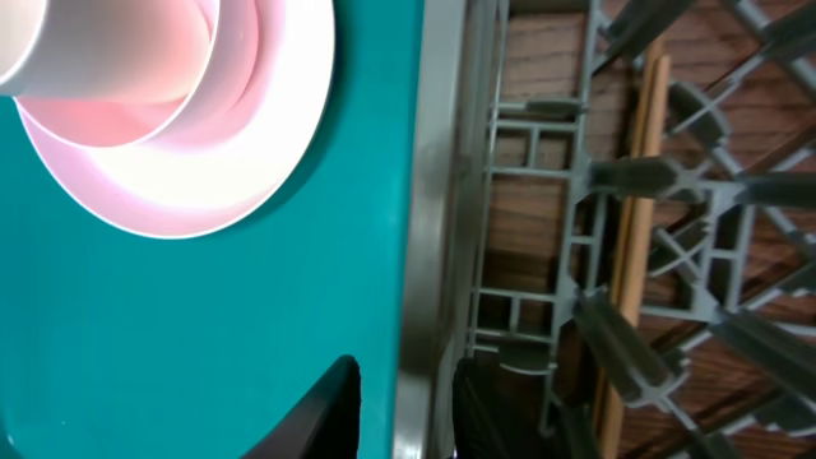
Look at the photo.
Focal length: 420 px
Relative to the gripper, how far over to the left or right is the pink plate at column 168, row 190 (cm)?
Left by 12.7 cm
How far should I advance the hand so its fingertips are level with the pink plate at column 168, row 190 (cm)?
Roughly 13.6 cm
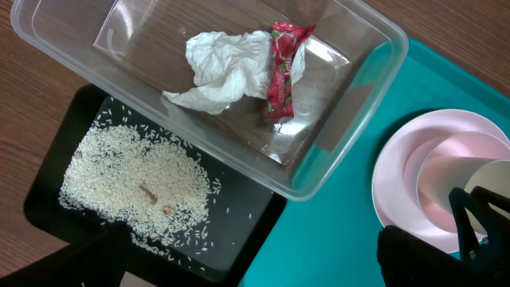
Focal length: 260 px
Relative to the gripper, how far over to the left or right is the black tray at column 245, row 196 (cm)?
Left by 1.5 cm
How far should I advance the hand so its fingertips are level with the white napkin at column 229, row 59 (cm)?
Roughly 22.1 cm
